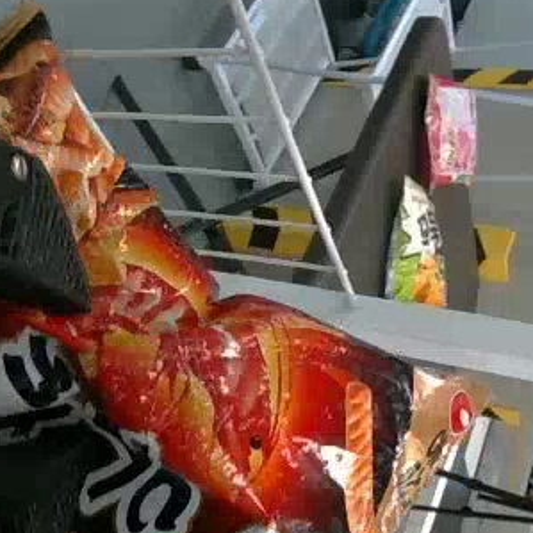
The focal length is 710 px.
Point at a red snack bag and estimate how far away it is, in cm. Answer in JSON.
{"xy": [450, 114], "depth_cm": 110.0}
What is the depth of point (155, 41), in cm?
160.2
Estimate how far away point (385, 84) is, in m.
1.017
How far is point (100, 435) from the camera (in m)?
0.161
